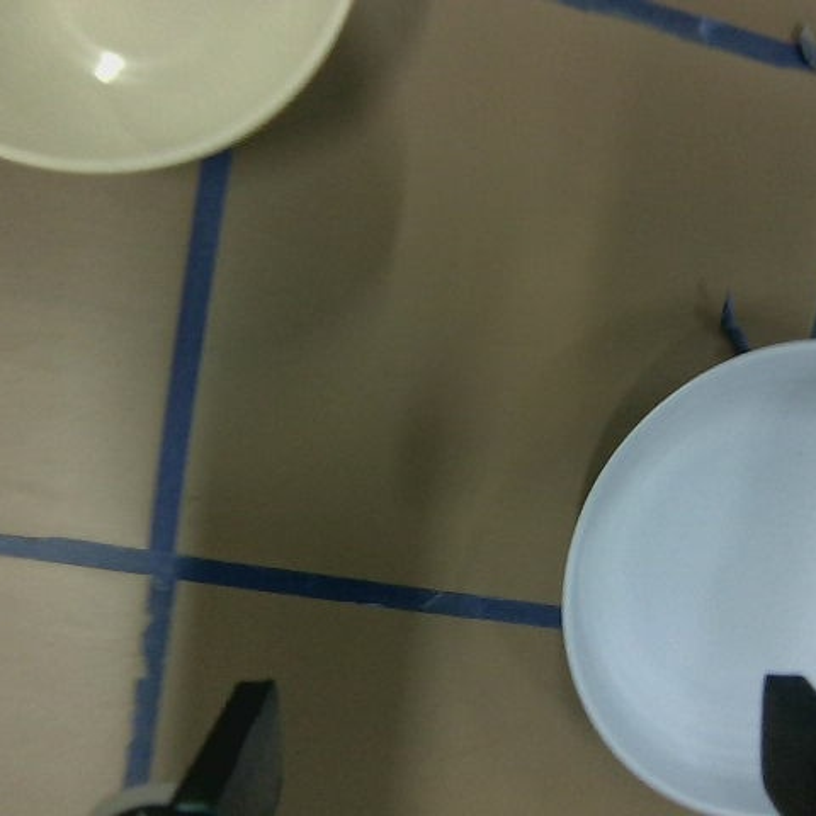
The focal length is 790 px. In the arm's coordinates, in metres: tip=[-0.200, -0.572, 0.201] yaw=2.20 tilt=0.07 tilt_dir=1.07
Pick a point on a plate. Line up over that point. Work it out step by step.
Plate: at (791, 519)
Where the gripper would land: (468, 464)
Offset right in the image ≈ 0.152 m
Offset up in the image ≈ -0.029 m
Image right, in the arm's axes = (cos(yaw), sin(yaw)) = (cos(2.20), sin(2.20)) = (-0.589, 0.808)
Image up, in the arm's axes = (-sin(yaw), cos(yaw)) = (-0.808, -0.589)
Move = offset right · image right + offset up · image up = 0.152 · (-0.589, 0.808) + (-0.029) · (-0.808, -0.589) = (-0.066, 0.140) m
Goal = tip + move = (-0.200, -0.572) + (-0.066, 0.140) = (-0.266, -0.432) m
Distance to move = √((-0.066)² + 0.140²) = 0.155 m
Lined up to begin with (within 0.02 m)? 0.155 ≥ 0.02, so no
